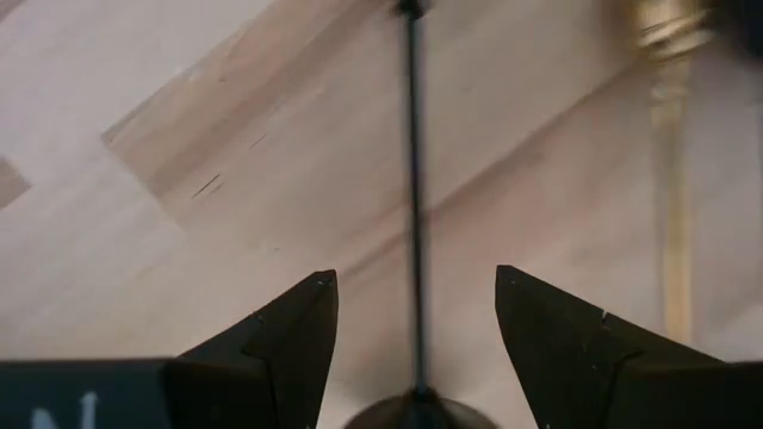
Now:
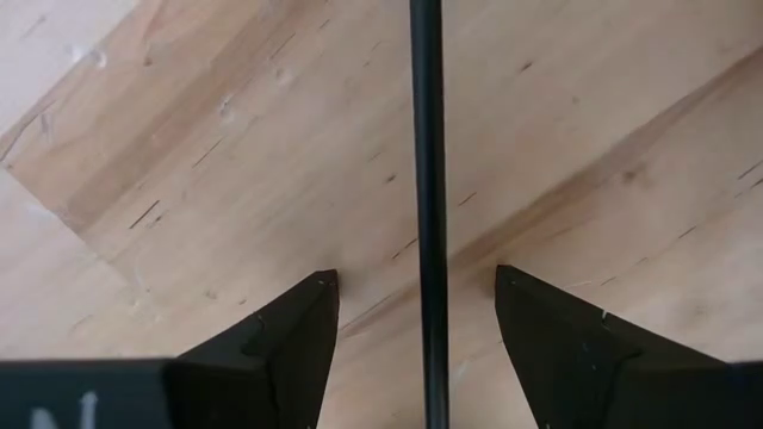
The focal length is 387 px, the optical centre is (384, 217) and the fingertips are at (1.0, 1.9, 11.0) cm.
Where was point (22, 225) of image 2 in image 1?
[113, 190]
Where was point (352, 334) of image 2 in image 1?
[354, 274]
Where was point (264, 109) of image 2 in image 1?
[299, 113]
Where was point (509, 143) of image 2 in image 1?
[456, 139]
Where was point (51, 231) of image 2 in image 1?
[135, 196]
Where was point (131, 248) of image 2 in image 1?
[195, 208]
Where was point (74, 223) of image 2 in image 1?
[155, 190]
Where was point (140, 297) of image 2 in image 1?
[195, 247]
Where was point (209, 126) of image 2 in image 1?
[259, 123]
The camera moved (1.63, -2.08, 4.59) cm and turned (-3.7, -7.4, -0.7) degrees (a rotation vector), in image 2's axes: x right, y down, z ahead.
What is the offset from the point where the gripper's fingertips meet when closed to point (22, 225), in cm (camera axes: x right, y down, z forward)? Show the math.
Match in image 1: (113, 190)
Lens distortion: small
Without the rotation = (113, 190) rotated by (3.7, 7.4, 0.7) degrees = (181, 165)
Parallax in x = 181 − 22 = 159 px
Pixels from centre = 181 − 384 = -203 px
Depth = (focal length × move right − pixels from centre × move ahead) ÷ parallax = (387 × 1.63 − (-203) × 4.59) ÷ 159 = (630.81 − (-931.77)) ÷ 159 = 1562.58 ÷ 159 = 9.8 cm
Right of the camera = (x − centre x) × depth ÷ focal length = (22 − 384) × 9.8 ÷ 387 = -9.2 cm
Down from the camera = (y − centre y) × depth ÷ focal length = (225 − 217) × 9.8 ÷ 387 = 0.2 cm
Offset = (right, down, depth) − fingertips = (-9.2, 0.2, 9.8) − (1.0, 1.9, 11.0) = (-10.2, -1.7, -1.2) cm
If I closed now, would that point be between the fingertips? no
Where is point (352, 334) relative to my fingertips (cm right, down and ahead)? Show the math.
Match in image 1: (354, 274)
Lens distortion: small
Without the rotation = (354, 274) rotated by (3.7, 7.4, 0.7) degrees = (404, 249)
Parallax in y = 249 − 334 = -85 px
Pixels from centre = 249 − 217 = 32 px
Depth = (focal length × move down − pixels from centre × move ahead) ÷ parallax = (387 × (-2.08) − 32 × 4.59) ÷ (-85) = (-804.96 − 146.88) ÷ (-85) = -951.84 ÷ (-85) = 11.2 cm
Right of the camera = (x − centre x) × depth ÷ focal length = (352 − 384) × 11.2 ÷ 387 = -0.9 cm
Down from the camera = (y − centre y) × depth ÷ focal length = (334 − 217) × 11.2 ÷ 387 = 3.4 cm
Offset = (right, down, depth) − fingertips = (-0.9, 3.4, 11.2) − (1.0, 1.9, 11.0) = (-1.9, 1.5, 0.2) cm
If I closed now, would that point be between the fingertips? maybe
